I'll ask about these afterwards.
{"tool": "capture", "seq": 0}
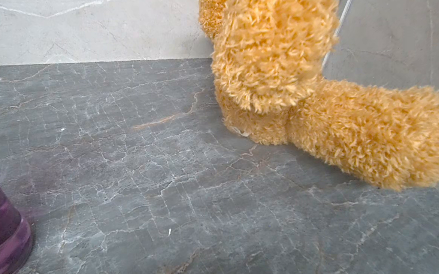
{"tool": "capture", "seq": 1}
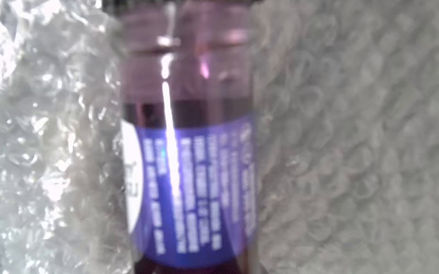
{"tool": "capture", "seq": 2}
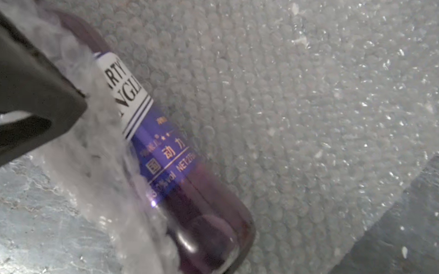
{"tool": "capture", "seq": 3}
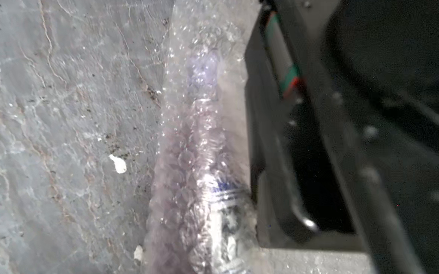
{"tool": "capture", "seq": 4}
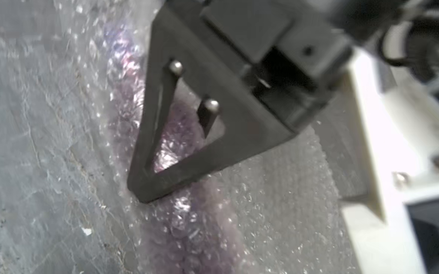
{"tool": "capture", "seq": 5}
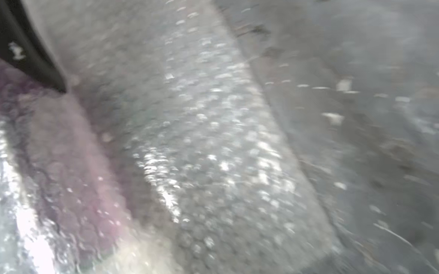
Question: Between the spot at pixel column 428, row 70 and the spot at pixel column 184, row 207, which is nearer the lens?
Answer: The spot at pixel column 184, row 207

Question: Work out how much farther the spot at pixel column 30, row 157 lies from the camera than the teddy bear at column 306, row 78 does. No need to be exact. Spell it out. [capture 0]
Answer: Nine centimetres

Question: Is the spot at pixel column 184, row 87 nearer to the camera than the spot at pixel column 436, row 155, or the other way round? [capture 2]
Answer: The spot at pixel column 184, row 87

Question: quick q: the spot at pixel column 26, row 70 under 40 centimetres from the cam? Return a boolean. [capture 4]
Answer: True

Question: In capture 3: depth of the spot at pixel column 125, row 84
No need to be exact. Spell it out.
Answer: Seventeen centimetres

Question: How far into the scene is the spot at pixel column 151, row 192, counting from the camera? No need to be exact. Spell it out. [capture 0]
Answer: Twenty-two centimetres

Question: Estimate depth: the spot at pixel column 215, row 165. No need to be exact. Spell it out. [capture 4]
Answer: Ten centimetres

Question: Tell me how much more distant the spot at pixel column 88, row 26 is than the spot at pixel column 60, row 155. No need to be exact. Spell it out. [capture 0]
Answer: Fourteen centimetres

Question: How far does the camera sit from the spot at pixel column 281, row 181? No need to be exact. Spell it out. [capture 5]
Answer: Nineteen centimetres

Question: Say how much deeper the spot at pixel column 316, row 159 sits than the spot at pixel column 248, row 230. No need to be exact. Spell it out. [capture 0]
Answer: Seven centimetres

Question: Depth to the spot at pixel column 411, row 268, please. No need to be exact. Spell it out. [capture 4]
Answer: Nine centimetres

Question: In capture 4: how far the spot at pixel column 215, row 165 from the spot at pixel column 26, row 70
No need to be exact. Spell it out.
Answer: Fourteen centimetres

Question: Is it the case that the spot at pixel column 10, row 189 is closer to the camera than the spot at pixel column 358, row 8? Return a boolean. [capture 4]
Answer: False

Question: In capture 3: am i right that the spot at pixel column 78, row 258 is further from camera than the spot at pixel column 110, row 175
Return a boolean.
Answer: False

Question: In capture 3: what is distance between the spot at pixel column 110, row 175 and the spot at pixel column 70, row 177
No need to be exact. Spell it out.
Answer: Two centimetres

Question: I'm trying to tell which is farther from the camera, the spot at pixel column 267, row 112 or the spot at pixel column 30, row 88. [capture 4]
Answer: The spot at pixel column 30, row 88

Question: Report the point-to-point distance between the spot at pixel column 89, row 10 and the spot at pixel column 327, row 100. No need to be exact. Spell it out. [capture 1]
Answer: Eight centimetres

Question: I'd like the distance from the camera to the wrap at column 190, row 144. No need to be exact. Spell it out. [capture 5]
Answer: Nineteen centimetres

